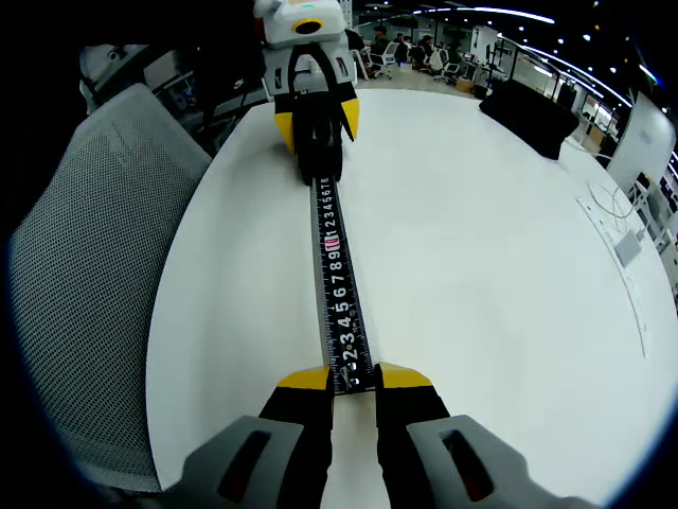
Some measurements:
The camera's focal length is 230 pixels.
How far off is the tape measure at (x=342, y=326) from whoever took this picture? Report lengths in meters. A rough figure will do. 0.13 m
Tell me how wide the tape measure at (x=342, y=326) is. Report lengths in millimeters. 25 mm
